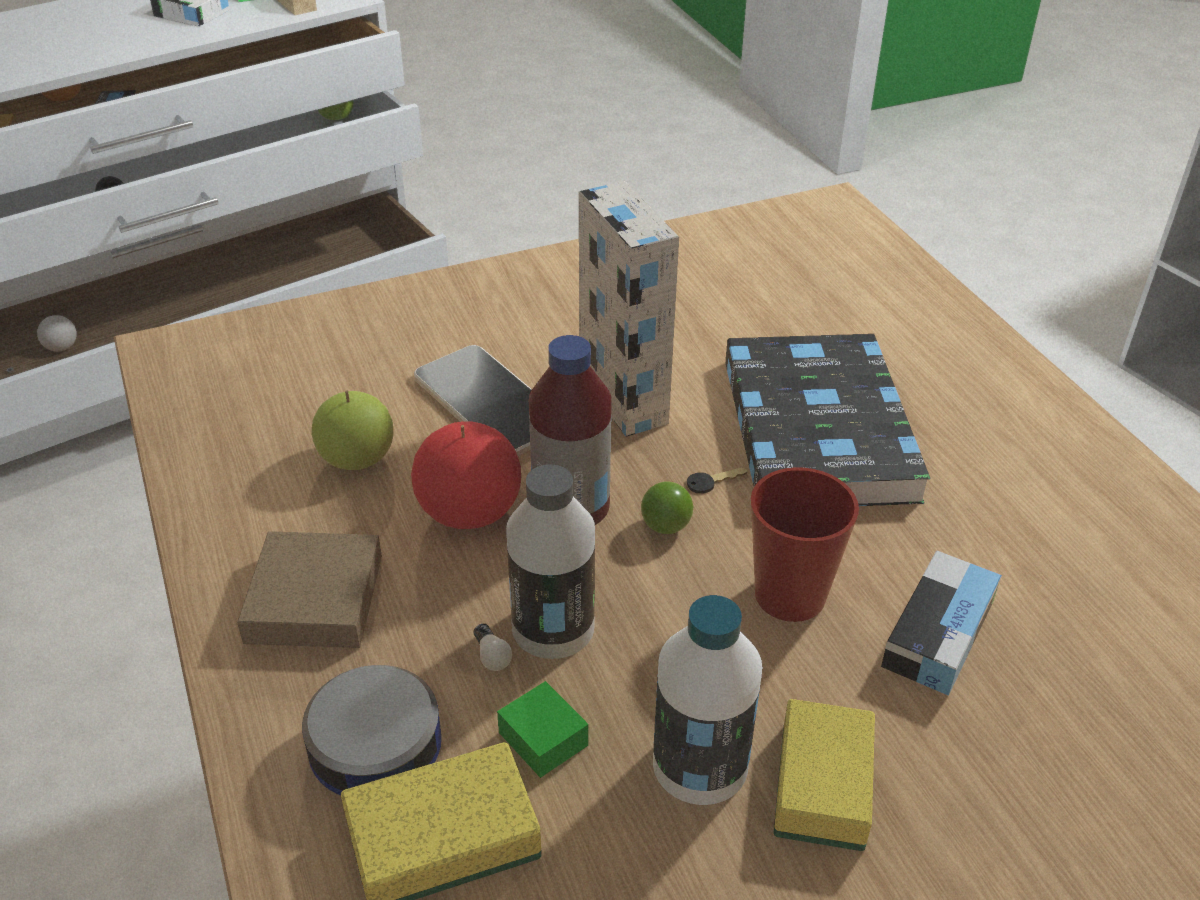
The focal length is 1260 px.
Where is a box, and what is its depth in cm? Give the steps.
Position in the image: (311, 590)
Edge pixels: (249, 587), (373, 591)
Apparent size = sqrt((373 - 249)^2 + (591 - 587)^2) = 124 px
Real size: about 8.6 cm
Depth = focal length * real size / apparent size = 1260 * 8.6 / 124 = 87.4 cm
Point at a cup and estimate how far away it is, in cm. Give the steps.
Position in the image: (794, 561)
Edge pixels: (805, 468), (805, 620)
Apparent size = 620 - 468 = 152 px
Real size: about 10.8 cm
Depth = focal length * real size / apparent size = 1260 * 10.8 / 152 = 89.5 cm
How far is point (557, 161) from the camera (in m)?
2.729
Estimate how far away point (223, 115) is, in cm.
186.8
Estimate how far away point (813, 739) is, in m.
0.785
